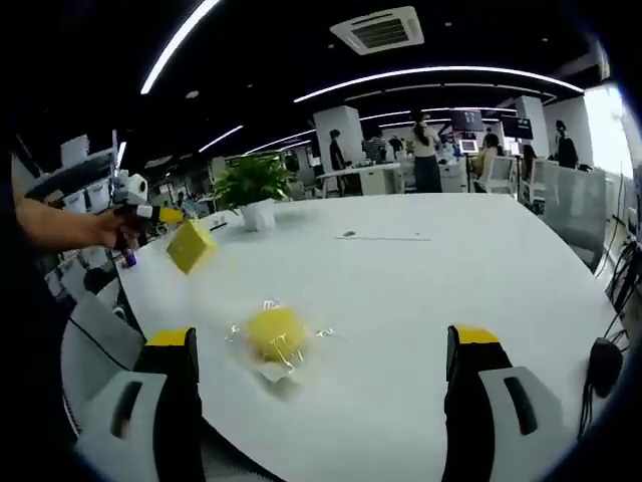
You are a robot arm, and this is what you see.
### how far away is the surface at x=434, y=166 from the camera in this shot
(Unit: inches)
Close to 87.6 in.

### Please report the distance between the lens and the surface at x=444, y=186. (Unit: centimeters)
255.4 cm or so.

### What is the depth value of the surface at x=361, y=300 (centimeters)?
It's 34.3 cm away.

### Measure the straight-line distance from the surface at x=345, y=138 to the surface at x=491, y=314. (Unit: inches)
Roughly 211.7 in in a straight line.

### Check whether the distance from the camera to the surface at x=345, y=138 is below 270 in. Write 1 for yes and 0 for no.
1

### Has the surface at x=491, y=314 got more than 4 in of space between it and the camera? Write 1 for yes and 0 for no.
1

